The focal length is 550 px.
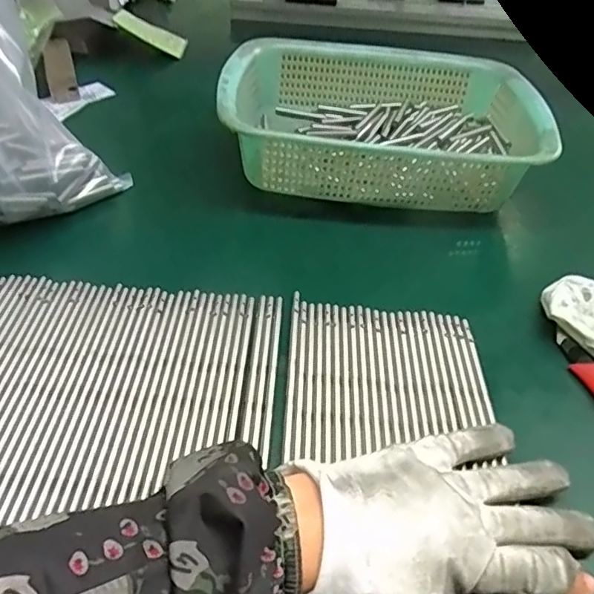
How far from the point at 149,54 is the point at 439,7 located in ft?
1.61

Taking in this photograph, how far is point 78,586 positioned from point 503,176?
17.08 inches

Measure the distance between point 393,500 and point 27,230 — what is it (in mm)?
392

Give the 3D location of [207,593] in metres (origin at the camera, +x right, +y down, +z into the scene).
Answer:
(-0.034, 0.113, 0.210)

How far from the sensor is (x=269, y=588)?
21.4cm

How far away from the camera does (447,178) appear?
477 millimetres

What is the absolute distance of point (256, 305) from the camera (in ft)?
1.34

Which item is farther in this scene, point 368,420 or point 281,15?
point 281,15

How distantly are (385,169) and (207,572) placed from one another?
0.35 m

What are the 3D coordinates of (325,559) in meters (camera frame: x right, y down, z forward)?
(0.012, 0.111, 0.233)

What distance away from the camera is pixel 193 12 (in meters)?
0.98

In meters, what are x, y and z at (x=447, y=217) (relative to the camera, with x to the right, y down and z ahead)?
(0.144, -0.076, 0.528)

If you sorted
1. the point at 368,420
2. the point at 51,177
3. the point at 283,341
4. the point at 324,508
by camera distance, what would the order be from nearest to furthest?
the point at 324,508
the point at 368,420
the point at 283,341
the point at 51,177

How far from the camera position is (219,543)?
215 mm

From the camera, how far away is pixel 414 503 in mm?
263

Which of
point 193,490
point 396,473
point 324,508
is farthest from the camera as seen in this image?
point 396,473

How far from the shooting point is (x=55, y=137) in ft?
1.51

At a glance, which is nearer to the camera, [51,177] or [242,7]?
[51,177]

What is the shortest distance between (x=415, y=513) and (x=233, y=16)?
86.0cm

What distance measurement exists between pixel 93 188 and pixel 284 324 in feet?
0.77

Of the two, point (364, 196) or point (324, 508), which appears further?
point (364, 196)

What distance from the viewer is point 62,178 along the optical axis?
0.47 m

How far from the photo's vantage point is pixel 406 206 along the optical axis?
51.1 centimetres
